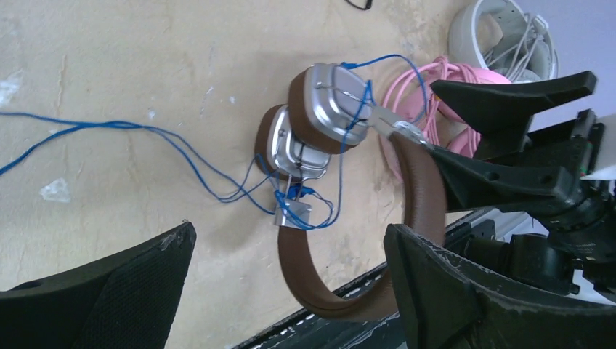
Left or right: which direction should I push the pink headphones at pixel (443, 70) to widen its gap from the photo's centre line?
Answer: right
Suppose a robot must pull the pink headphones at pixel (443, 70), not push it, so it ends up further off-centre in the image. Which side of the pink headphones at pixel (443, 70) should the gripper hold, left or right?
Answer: right
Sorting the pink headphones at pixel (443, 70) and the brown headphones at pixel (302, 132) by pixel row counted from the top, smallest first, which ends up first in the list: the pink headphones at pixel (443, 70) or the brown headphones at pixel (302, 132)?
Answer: the pink headphones
